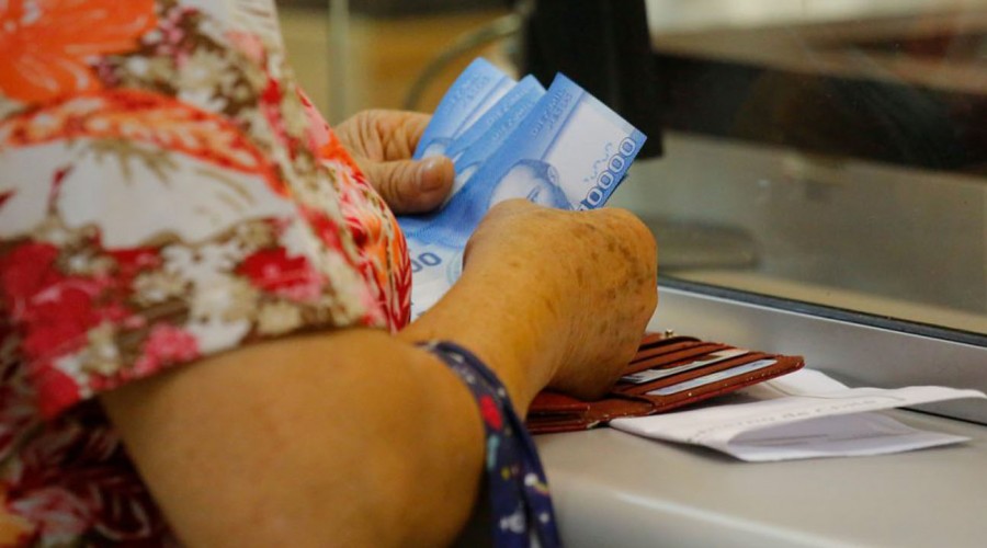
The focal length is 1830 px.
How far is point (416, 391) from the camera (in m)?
0.89
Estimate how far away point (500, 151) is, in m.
1.23
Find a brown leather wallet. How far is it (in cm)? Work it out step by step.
Location: (661, 381)
Edges: (528, 419), (802, 357)
Size in pixels = sqrt((802 - 528)**2 + (419 - 357)**2) = 281 px
Real size ~ 17.5 cm
Depth = focal length * real size / size in pixels = 1830 * 17.5 / 281 = 114.0 cm
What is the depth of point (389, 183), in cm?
124.6
